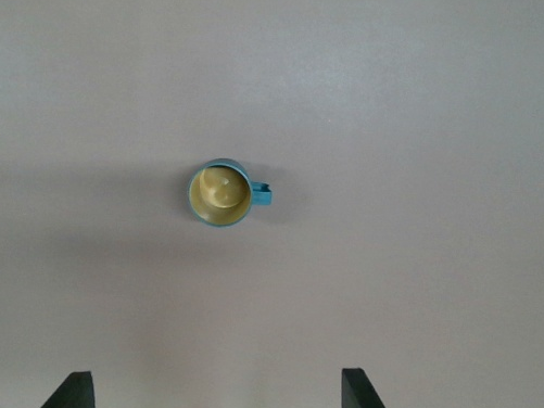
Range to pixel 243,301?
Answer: It's roughly 0.656 meters from the lens.
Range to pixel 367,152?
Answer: It's roughly 0.617 meters from the lens.
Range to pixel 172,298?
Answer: It's roughly 0.651 meters from the lens.
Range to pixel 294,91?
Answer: It's roughly 0.596 meters from the lens.
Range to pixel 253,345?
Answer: It's roughly 0.672 meters from the lens.
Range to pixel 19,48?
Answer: It's roughly 0.568 meters from the lens.
